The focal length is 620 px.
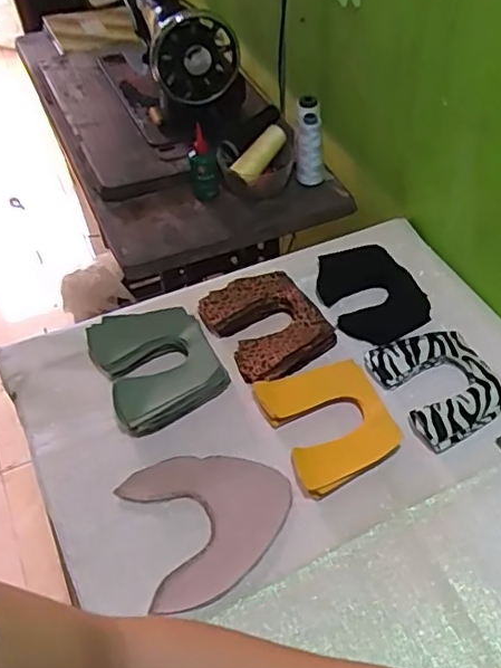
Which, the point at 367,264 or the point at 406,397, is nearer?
the point at 406,397

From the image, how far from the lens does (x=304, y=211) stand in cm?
103.2

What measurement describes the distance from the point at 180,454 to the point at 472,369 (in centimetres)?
36.4

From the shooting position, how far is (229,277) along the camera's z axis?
0.879m

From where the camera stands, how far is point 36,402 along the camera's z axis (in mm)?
778

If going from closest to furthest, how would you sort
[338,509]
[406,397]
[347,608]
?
[347,608] < [338,509] < [406,397]

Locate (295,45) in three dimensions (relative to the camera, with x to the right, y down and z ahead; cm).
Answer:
(8.7, -53.7, 118.7)

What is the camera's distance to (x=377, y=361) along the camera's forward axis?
76.2 centimetres

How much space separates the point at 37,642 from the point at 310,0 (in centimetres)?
109.4

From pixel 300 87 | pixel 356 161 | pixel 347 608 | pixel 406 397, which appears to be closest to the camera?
pixel 347 608

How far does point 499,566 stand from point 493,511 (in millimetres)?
60

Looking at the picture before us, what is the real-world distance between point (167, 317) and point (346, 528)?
351 millimetres

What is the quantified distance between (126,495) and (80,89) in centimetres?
92.8

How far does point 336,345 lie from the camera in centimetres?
81.7

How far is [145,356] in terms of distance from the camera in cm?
79.2

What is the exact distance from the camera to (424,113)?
2.842ft

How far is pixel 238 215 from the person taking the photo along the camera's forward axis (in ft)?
3.418

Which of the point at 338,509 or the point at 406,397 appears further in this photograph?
the point at 406,397

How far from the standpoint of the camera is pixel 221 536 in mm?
634

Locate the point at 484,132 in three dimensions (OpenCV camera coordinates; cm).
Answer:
(29.7, -25.5, 77.3)

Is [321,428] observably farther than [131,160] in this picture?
No

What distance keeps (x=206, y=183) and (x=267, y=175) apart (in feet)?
0.324

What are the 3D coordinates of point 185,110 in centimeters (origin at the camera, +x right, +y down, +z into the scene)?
(-10.9, -38.9, 112.6)
